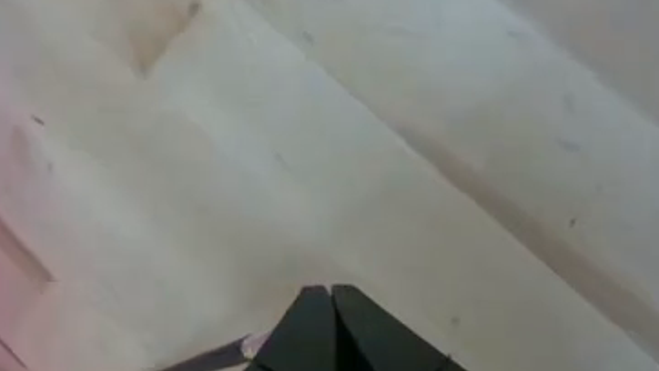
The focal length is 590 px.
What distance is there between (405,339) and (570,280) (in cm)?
10.8

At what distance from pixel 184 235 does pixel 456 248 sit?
0.09 meters

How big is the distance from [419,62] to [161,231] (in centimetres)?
10.7

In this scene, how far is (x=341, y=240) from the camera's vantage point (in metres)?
0.19

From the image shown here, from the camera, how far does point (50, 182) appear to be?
221 millimetres

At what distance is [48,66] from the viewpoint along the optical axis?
0.21m

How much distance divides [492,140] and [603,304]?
56 millimetres

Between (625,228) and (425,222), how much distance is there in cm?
5.4

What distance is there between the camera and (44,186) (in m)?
0.22

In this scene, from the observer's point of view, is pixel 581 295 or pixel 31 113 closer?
pixel 581 295

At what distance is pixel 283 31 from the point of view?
18.9 cm

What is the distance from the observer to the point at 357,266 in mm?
190

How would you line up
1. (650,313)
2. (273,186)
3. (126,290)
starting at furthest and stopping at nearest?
(126,290) > (273,186) > (650,313)

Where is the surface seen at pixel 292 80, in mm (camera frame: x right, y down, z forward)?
(-12, -33, 190)

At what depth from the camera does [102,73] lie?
0.686 feet

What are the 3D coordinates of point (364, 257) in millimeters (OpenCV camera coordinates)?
(11, 23, 189)

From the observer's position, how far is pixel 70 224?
220mm

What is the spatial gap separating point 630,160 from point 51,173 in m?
0.20

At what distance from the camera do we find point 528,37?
17.0 cm

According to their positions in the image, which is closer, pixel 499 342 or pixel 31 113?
pixel 499 342

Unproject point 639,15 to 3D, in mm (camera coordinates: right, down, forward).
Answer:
(80, -44, 162)

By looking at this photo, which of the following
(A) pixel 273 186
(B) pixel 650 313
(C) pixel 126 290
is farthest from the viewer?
(C) pixel 126 290
